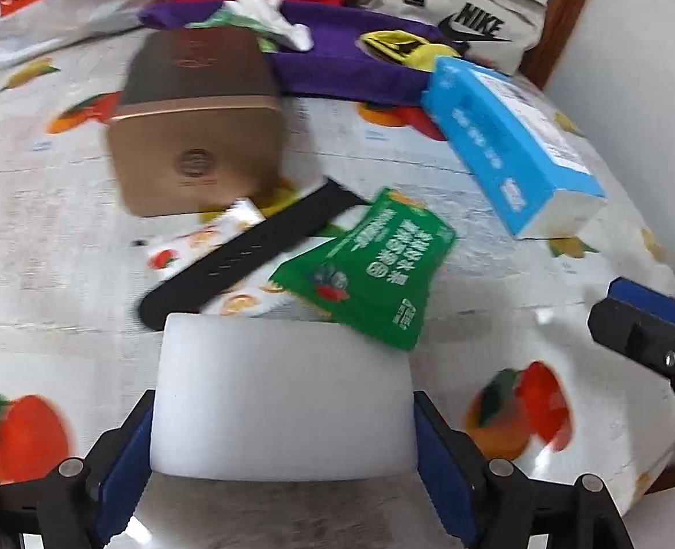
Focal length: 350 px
Depth comparison between point column 7, row 332 and point column 169, row 411: which is farther?

Point column 7, row 332

Can you measure point column 188, row 4 to point column 431, row 419? I need it in cm.

44.9 cm

How far from point column 169, row 411 is point column 567, row 199? I need it in cm.

24.5 cm

How far would I have to move to get from point column 7, row 332 to point column 183, row 416 in a straight line? I need it in cm.

11.0 cm

For this image, is the camera closer to point column 188, row 4 or not, when compared with point column 71, row 308? (Y/N)

N

what depth is point column 567, row 199 at
I need it in cm.

19.5 cm

what depth is point column 431, row 419 at
I need it in cm.

9.4 cm

What's the camera's distance to point column 183, row 416? I need it in cm.

8.4 cm

